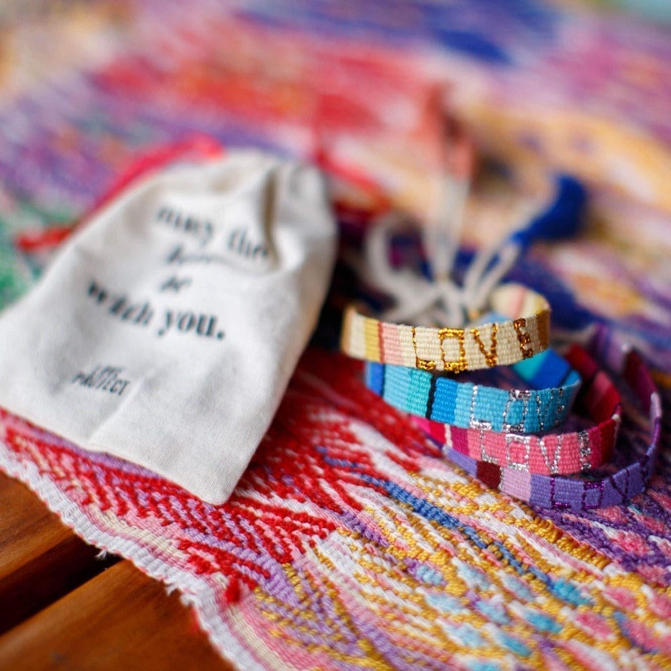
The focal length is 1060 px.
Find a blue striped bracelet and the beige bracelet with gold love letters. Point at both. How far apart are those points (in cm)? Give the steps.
Blue striped bracelet: at (483, 398), depth ≈ 28.8 cm
Beige bracelet with gold love letters: at (453, 340), depth ≈ 29.3 cm
Gap across the image ≈ 1.7 cm
Depth gap = 29.3 - 28.8 = 0.5 cm
Distance = √(gap across the image² + depth gap²) = √(1.7² + 0.5²) = 1.8 cm
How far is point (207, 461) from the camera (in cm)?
28.4
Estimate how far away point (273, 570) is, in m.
0.272
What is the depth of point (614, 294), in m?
0.372
